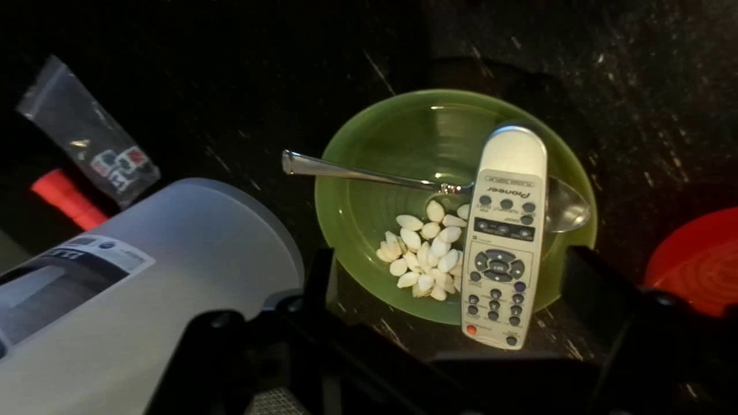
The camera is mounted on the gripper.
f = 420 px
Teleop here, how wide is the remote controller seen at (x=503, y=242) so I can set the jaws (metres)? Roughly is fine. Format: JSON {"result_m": 0.04}
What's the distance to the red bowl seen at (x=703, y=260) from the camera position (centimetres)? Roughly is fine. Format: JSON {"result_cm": 24}
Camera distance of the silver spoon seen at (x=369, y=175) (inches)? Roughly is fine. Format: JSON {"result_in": 11}
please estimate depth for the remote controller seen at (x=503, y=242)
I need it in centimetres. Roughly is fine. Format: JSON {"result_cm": 22}
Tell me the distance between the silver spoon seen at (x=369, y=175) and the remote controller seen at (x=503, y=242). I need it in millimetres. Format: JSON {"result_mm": 98}
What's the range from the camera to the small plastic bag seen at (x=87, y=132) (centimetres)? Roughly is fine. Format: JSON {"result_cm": 36}
